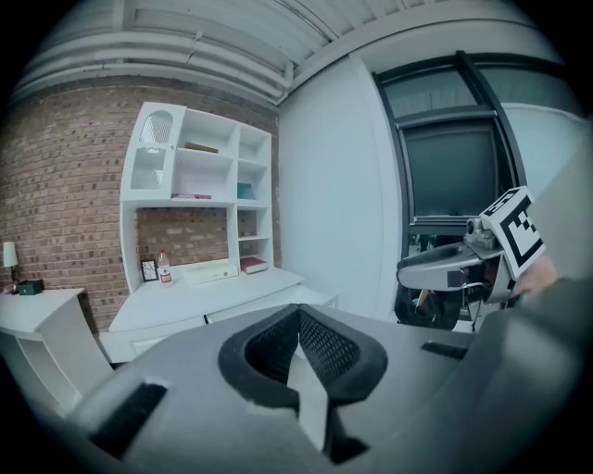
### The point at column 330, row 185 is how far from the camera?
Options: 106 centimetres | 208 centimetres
106 centimetres

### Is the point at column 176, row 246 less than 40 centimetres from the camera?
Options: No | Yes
No

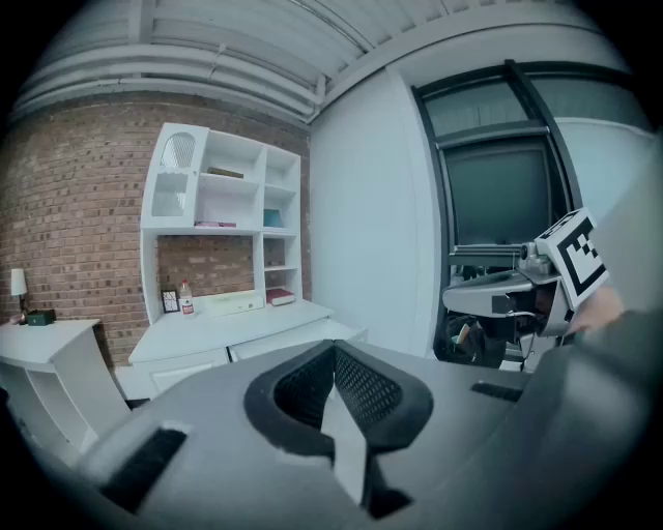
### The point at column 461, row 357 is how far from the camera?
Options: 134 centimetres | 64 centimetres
64 centimetres

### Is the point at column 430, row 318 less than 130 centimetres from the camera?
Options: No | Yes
Yes

